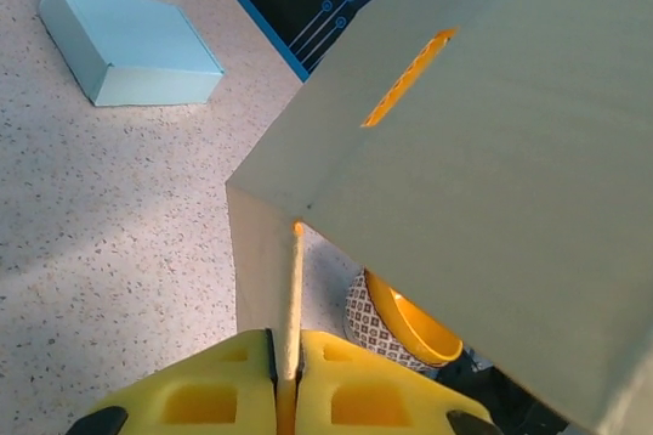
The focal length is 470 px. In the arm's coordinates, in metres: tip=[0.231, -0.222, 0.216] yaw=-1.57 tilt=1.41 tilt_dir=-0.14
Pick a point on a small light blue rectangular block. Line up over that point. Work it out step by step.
Small light blue rectangular block: pixel (128, 45)
Spot straight below the gripper: below the picture
Error right in the picture ≈ -0.056 m
Error up in the picture ≈ 0.349 m
Picture right, in the arm's axes = (cos(yaw), sin(yaw)) = (cos(-1.57), sin(-1.57)) = (0.001, -1.000)
Picture up, in the arm's axes = (-sin(yaw), cos(yaw)) = (1.000, 0.001)
Move = error right · picture right + error up · picture up = -0.056 · (0.001, -1.000) + 0.349 · (1.000, 0.001) = (0.349, 0.056) m
Goal = tip + move = (0.231, -0.222) + (0.349, 0.056) = (0.580, -0.166) m
Distance to move = √(0.349² + 0.056²) = 0.353 m
Lined up before moving (within 0.02 m)? 0.353 ≥ 0.02, so no
